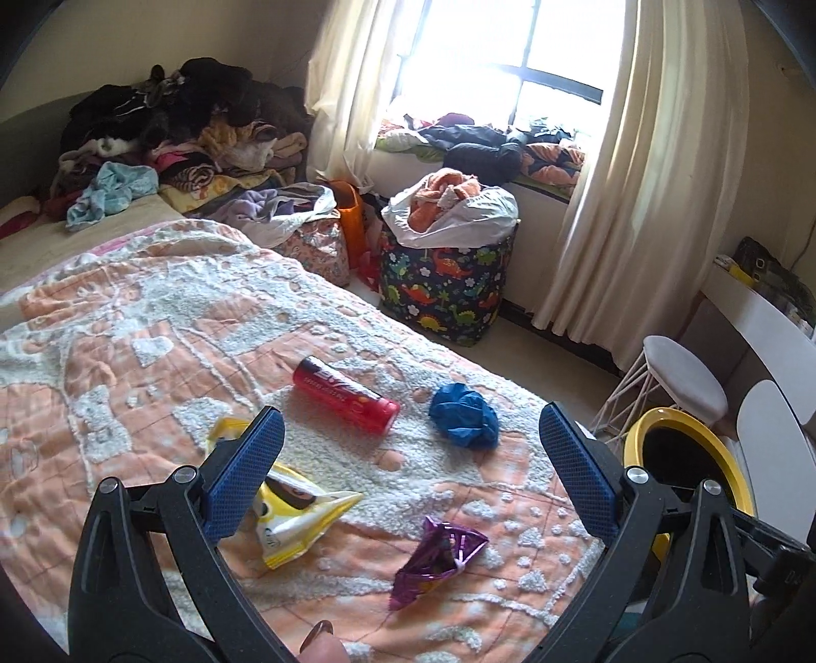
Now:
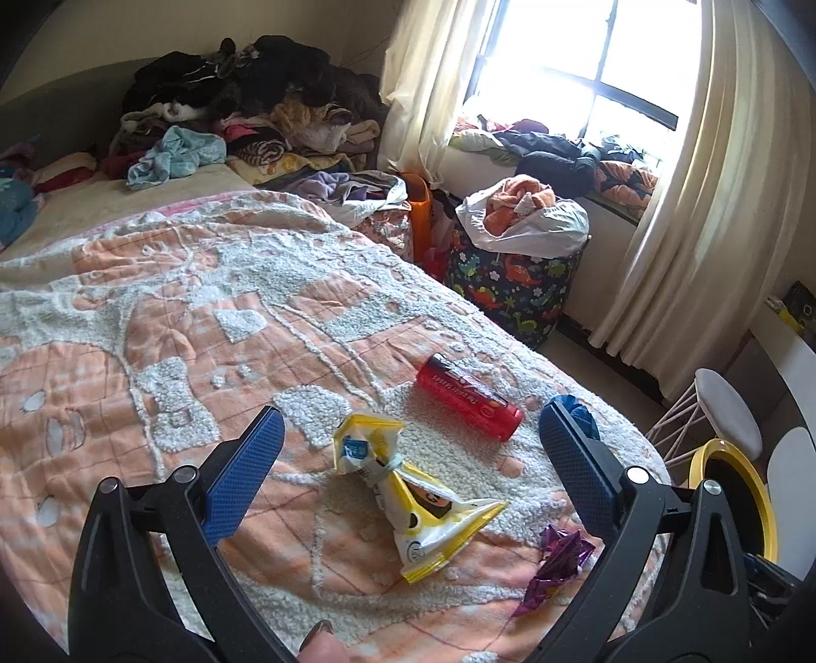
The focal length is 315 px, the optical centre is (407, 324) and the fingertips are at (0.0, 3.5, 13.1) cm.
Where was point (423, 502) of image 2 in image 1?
[286, 495]
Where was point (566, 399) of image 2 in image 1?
[453, 387]
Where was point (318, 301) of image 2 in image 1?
[218, 320]
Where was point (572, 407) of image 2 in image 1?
[460, 396]
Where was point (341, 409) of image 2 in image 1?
[226, 415]
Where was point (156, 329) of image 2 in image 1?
[87, 363]
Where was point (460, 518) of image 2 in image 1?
[315, 509]
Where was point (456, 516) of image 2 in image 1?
[313, 507]
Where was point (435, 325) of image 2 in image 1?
[322, 329]
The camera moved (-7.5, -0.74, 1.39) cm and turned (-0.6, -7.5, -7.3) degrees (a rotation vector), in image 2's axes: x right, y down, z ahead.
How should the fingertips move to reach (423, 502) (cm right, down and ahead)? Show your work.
Match in image 1: (286, 495)
Lens distortion: too large to triangulate
Depth ≈ 15.8 cm
Right of the camera ≈ 0.9 cm
Down from the camera ≈ 10.1 cm
From the fingertips = (right, down, depth) − fingertips = (0.9, 10.1, 15.8) − (0.0, 3.5, 13.1) = (0.9, 6.6, 2.7) cm
Would the fingertips close on that exact spot? no
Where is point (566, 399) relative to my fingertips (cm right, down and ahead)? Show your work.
Match in image 1: (453, 387)
Lens distortion: too large to triangulate
Depth ≈ 25.4 cm
Right of the camera ≈ 14.5 cm
Down from the camera ≈ 6.7 cm
From the fingertips = (right, down, depth) − fingertips = (14.5, 6.7, 25.4) − (0.0, 3.5, 13.1) = (14.5, 3.2, 12.3) cm
Would the fingertips close on that exact spot? no
